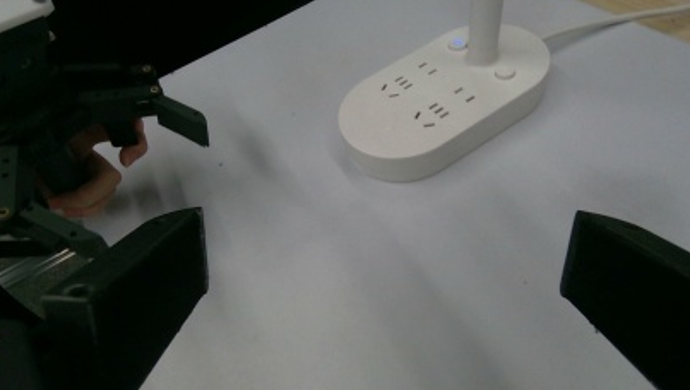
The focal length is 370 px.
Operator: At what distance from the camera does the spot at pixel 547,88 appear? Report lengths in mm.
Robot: The spot at pixel 547,88 sits about 306 mm away.
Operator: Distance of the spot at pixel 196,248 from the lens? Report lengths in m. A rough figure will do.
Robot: It's 0.09 m away.
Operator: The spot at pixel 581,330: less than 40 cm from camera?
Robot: Yes
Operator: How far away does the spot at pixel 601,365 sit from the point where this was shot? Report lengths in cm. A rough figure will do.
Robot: Close to 19 cm.
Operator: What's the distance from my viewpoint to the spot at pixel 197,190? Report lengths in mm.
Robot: 329 mm, roughly.
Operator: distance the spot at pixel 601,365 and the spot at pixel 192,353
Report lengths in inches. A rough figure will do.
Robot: 9 in or so.
